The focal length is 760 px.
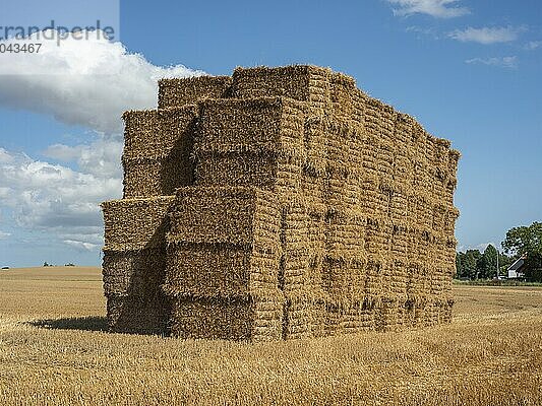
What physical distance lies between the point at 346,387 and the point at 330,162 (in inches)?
305

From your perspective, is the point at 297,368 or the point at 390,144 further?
the point at 390,144

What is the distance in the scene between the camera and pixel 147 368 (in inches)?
419

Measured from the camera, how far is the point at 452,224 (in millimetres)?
22731

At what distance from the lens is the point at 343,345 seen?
13569 millimetres

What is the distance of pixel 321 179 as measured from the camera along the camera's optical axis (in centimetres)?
1626

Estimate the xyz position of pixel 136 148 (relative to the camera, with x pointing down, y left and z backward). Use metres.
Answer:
(-1.31, 3.22, -18.21)

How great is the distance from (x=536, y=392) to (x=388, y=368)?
2.60 m

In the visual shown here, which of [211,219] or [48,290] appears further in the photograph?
[48,290]

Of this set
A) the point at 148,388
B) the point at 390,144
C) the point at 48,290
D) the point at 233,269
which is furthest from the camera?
the point at 48,290

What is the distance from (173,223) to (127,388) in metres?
6.43

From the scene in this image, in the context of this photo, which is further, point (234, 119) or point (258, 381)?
point (234, 119)

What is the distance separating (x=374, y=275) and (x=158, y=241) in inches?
199

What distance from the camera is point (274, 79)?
16484 mm

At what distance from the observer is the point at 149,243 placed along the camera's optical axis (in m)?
16.3

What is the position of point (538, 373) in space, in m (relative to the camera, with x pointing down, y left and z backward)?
(2.35, -3.70, -10.48)

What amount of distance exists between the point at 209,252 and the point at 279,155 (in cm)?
240

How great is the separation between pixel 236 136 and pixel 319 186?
212cm

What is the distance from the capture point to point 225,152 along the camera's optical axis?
15.7m

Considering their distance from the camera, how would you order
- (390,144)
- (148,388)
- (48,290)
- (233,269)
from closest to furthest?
(148,388) < (233,269) < (390,144) < (48,290)

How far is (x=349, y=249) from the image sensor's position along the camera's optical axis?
1666 centimetres

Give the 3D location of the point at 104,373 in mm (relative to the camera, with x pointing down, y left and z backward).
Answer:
(2288, 2240, -10189)

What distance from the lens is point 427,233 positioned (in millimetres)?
20419
